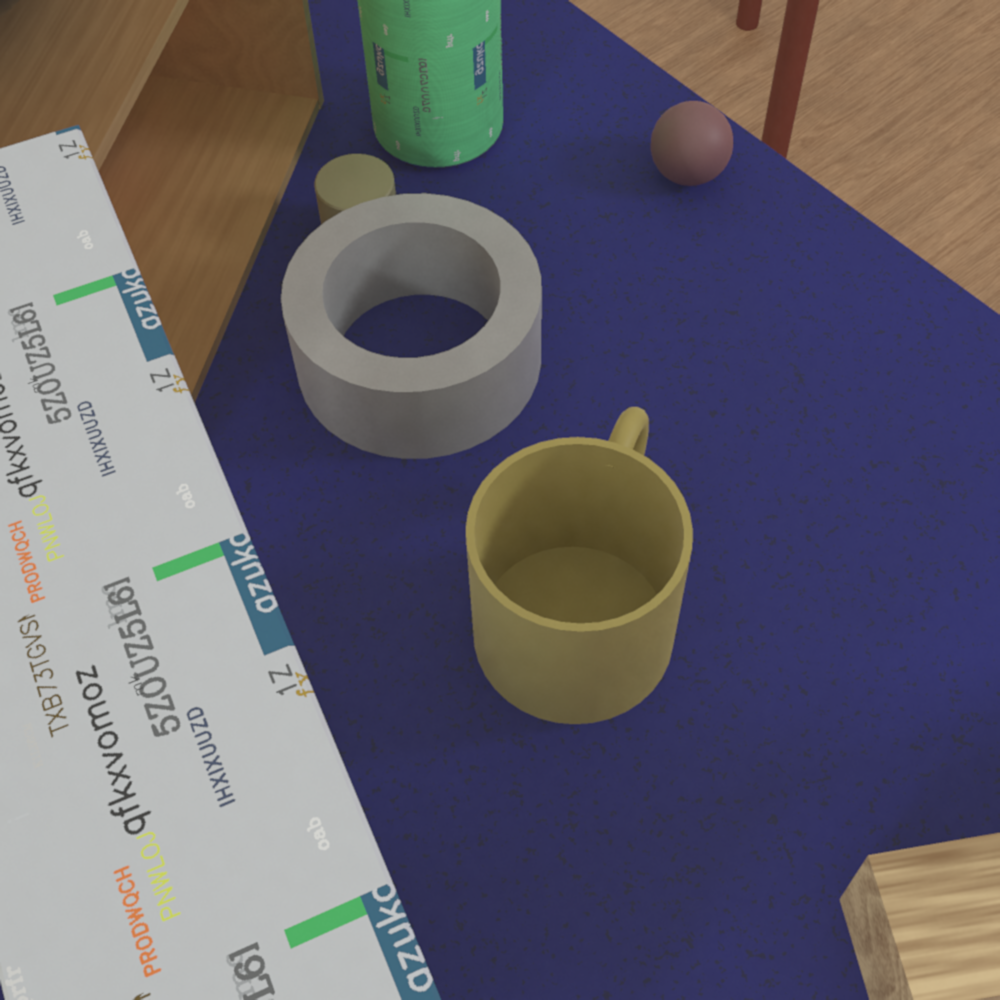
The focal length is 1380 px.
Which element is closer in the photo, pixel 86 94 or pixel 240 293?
pixel 86 94

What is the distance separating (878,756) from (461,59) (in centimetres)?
35.8

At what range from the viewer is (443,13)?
610 millimetres

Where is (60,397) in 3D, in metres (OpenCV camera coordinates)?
(-0.083, -0.019, 0.262)

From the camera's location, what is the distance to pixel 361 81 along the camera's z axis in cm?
72.8

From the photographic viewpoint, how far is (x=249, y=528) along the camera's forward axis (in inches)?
22.87

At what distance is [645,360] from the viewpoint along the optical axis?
625 mm

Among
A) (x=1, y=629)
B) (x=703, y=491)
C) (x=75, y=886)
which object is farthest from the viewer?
(x=703, y=491)

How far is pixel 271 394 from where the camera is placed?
24.35 inches

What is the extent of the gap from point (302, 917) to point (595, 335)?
453 millimetres

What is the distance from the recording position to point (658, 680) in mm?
537

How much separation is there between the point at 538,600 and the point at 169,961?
1.172 feet

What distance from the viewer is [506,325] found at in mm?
575

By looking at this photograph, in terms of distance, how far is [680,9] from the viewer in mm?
1720

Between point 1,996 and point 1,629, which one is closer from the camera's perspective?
point 1,629

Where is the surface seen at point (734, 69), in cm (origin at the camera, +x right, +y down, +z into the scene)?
(28.2, -51.7, 165.9)

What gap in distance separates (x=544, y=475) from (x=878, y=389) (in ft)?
0.598

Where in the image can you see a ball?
(691, 143)
